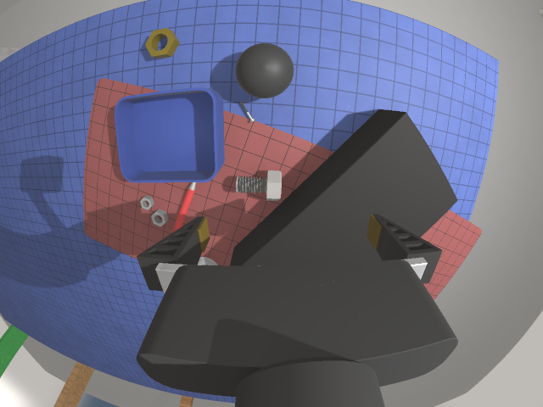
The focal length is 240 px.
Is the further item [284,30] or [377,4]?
[377,4]

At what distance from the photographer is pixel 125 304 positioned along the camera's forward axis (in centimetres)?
38.2

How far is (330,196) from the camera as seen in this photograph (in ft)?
0.734

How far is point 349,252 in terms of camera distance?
249 mm

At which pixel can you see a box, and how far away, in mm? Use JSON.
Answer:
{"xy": [347, 197], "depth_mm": 224}

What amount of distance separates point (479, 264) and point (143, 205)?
6.551 ft

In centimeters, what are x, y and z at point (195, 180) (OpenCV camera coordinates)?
(-8.0, -2.4, 24.5)

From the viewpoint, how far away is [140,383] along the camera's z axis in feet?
1.790

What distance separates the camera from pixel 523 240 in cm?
120.3

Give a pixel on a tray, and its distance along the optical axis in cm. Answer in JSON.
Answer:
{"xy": [170, 136], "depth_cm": 26.0}

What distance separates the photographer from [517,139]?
904mm

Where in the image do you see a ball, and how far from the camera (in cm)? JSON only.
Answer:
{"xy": [264, 70], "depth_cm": 18.7}

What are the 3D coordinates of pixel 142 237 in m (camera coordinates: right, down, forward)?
(-0.190, 0.050, 0.319)

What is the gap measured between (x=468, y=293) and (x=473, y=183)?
1.823 meters

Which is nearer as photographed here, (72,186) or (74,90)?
(74,90)

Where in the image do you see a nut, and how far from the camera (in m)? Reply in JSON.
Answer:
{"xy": [162, 215], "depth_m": 0.293}

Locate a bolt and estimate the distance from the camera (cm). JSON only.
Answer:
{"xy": [261, 185], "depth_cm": 26.6}

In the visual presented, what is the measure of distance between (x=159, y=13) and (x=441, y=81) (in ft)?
1.175

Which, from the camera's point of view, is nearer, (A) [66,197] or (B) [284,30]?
(B) [284,30]

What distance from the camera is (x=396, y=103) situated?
0.247m

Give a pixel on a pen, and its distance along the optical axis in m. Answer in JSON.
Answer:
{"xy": [185, 206], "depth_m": 0.288}

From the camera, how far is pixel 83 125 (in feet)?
0.827

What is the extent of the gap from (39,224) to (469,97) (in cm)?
75.3
